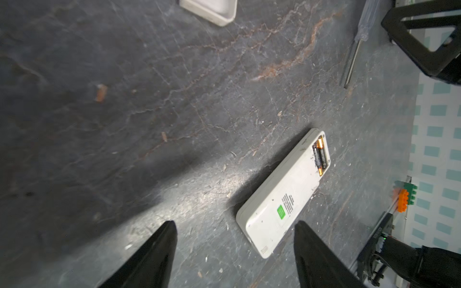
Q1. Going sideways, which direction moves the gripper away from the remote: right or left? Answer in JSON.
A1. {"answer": "left"}

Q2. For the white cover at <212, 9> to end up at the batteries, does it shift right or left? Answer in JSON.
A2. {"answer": "right"}

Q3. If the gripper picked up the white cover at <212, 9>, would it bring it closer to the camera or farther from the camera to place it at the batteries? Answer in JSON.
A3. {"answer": "farther"}

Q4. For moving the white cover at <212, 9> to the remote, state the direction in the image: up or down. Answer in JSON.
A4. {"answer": "down"}

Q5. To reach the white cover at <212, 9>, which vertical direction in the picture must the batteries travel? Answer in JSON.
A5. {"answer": "up"}

